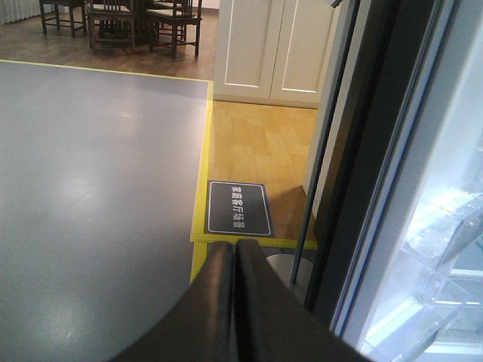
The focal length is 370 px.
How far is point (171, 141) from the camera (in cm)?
241.6
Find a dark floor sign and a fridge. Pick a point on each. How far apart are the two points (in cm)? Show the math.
Dark floor sign: pixel (237, 207), depth ≈ 180.7 cm
Fridge: pixel (421, 164), depth ≈ 45.1 cm
Offset across the image ≈ 29.1 cm
Depth offset = 180.7 - 45.1 = 135.6 cm
Distance = √(offset across the image² + depth offset²) = √(29.1² + 135.6²) = 138.7 cm
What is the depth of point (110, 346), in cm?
110.6
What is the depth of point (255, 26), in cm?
305.7
